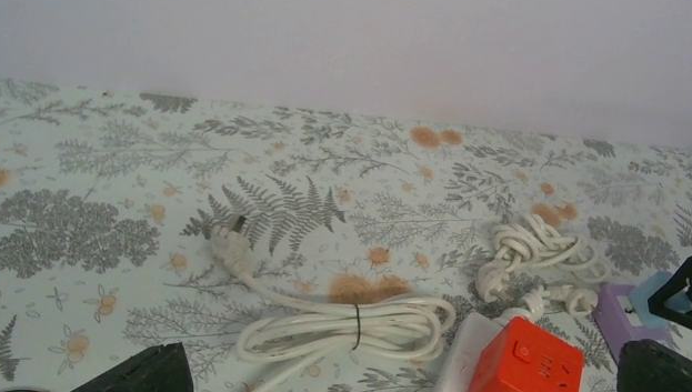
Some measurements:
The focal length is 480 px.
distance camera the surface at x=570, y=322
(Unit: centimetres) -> 47.0
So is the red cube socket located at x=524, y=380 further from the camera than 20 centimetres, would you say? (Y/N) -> Y
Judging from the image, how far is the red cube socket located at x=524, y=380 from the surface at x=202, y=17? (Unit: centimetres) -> 44.3
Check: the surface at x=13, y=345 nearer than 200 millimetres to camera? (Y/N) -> N
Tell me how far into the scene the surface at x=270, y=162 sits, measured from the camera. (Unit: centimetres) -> 52.9
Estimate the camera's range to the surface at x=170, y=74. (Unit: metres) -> 0.545
